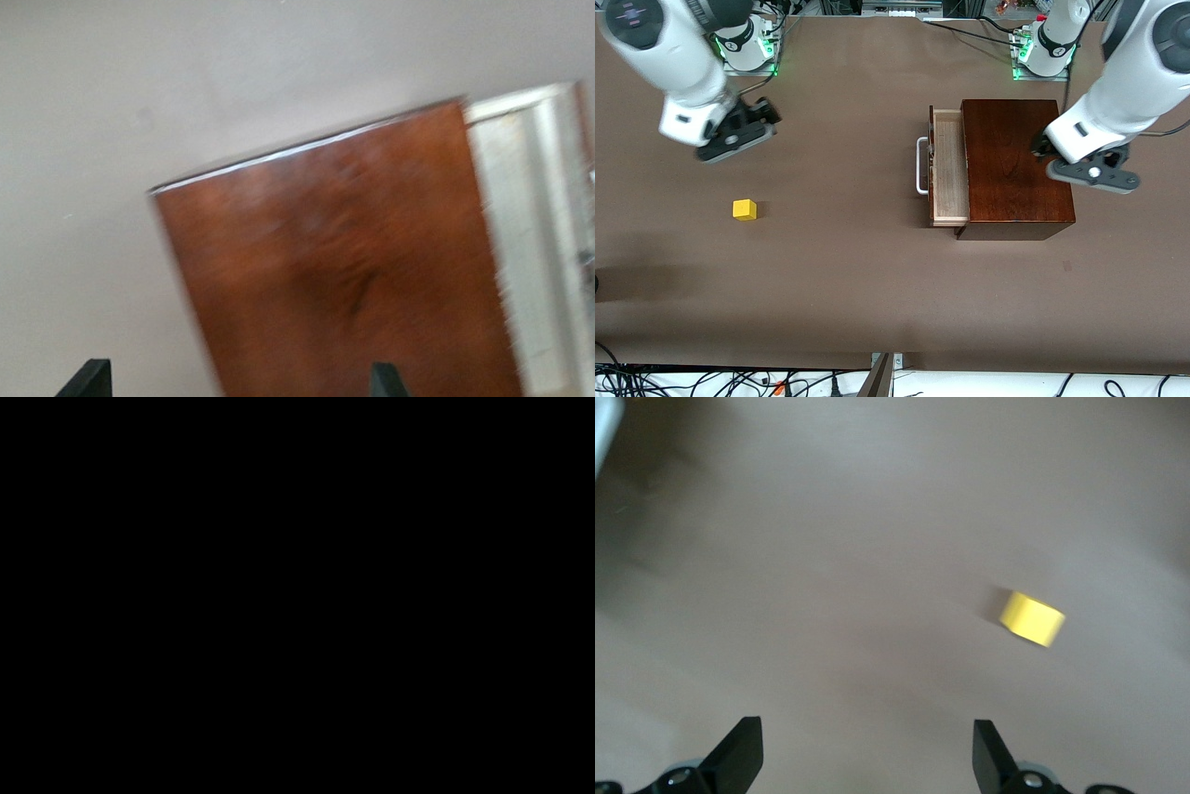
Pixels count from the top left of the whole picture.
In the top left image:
> The open tray at (x=538, y=257): nearer than 70 cm to the end effector's fingertips? Return JSON.
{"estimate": true}
